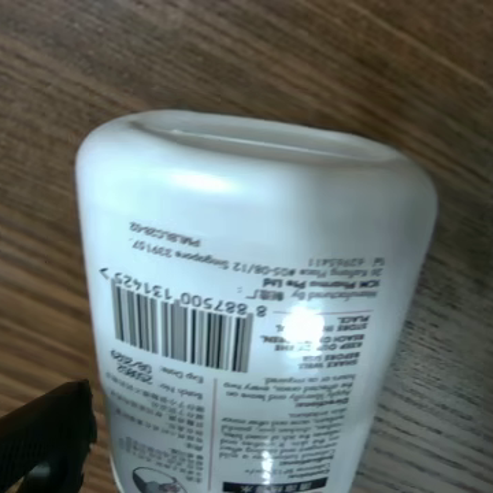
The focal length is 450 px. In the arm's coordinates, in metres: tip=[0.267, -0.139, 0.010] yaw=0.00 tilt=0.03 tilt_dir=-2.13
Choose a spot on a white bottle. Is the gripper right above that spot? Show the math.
White bottle: pixel (258, 219)
Going straight down, the gripper lands at: (305, 404)
Offset right in the picture ≈ -0.007 m
Offset up in the picture ≈ 0.047 m
Picture right, in the arm's axes = (cos(yaw), sin(yaw)) = (cos(0.00), sin(0.00)) = (1.000, 0.000)
Picture up, in the arm's axes = (-sin(yaw), cos(yaw)) = (0.000, 1.000)
Move = offset right × picture right + offset up × picture up = -0.007 × (1.000, 0.000) + 0.047 × (0.000, 1.000) = (-0.007, 0.047) m
Goal = tip + move = (0.267, -0.139) + (-0.007, 0.047) = (0.260, -0.092) m
Distance to move = √((-0.007)² + 0.047²) = 0.048 m
Lined up (within 0.02 m)? 0.048 ≥ 0.02, so no
